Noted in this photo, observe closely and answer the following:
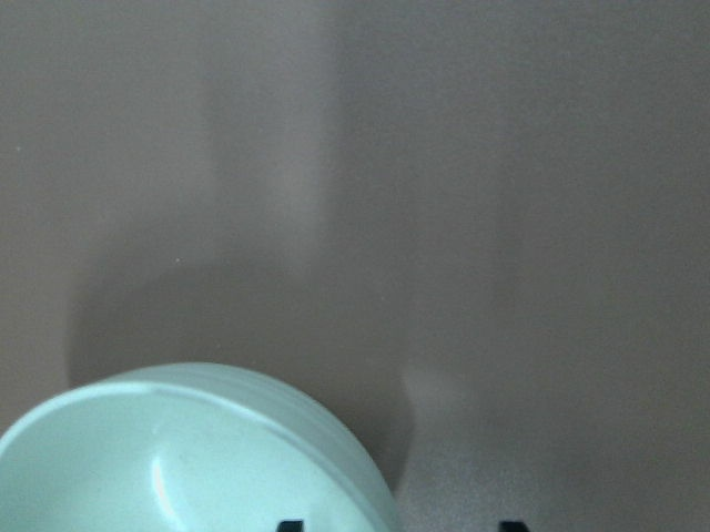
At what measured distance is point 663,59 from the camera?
0.145m

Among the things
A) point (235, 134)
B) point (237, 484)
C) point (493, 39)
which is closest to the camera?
point (493, 39)

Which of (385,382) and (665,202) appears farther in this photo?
(385,382)

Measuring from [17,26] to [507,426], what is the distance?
22.0 centimetres

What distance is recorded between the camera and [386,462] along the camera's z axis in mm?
190

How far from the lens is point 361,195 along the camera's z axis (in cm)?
17.0

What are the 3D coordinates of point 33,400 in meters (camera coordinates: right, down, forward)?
(-0.135, 0.057, 0.214)

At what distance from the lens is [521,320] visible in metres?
0.169

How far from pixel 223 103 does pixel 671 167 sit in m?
0.141

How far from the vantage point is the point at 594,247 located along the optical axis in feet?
0.524

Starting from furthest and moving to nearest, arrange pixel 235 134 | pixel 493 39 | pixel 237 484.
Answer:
pixel 237 484 > pixel 235 134 > pixel 493 39

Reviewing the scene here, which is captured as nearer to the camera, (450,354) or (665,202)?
(665,202)

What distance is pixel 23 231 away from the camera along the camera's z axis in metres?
0.194

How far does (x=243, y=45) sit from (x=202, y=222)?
0.199 feet

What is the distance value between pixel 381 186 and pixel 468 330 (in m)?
0.057

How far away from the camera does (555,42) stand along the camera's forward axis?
0.149 meters

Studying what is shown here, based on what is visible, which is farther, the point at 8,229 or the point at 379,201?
the point at 8,229

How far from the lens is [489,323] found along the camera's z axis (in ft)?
0.561

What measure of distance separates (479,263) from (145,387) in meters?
0.114

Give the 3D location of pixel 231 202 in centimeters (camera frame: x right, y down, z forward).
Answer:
(-4.3, -2.2, 17.8)

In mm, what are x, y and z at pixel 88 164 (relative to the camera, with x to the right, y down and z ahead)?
(-96, -36, 183)

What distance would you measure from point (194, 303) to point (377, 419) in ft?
0.262

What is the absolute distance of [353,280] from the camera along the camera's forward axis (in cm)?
17.6
